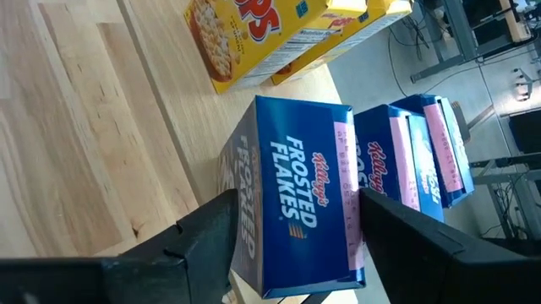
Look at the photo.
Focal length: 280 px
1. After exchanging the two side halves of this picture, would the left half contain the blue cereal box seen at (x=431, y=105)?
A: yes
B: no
A: yes
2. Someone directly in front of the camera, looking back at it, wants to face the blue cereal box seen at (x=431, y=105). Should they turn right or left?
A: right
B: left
B: left
